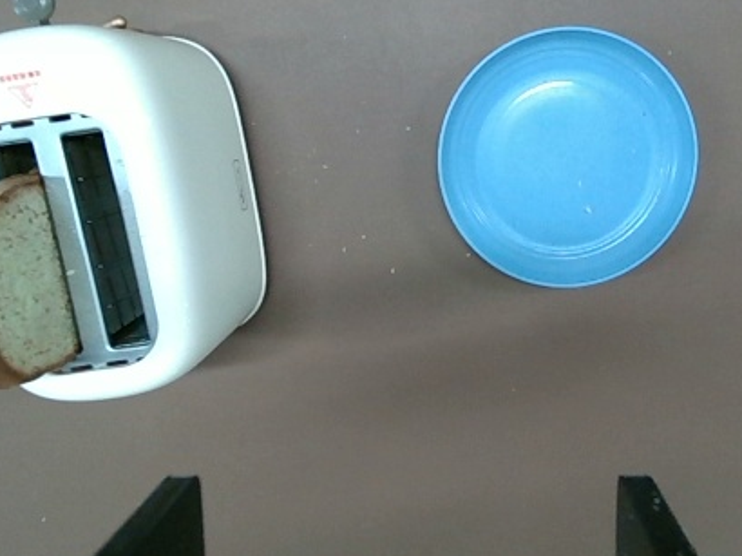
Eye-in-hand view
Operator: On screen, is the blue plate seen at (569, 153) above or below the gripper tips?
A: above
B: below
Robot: A
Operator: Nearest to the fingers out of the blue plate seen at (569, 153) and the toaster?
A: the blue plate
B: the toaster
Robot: B
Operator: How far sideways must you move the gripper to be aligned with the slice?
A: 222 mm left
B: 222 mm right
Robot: A
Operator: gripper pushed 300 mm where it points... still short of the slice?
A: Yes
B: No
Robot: B
